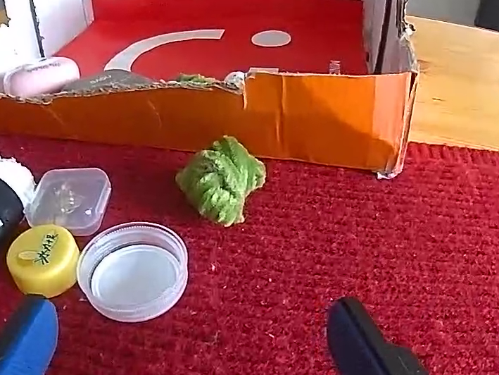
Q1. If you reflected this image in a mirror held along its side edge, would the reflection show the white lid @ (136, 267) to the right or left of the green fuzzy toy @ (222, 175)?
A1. right

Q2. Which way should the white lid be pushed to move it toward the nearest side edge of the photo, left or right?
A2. left

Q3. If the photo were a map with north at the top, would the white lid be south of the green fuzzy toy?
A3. yes

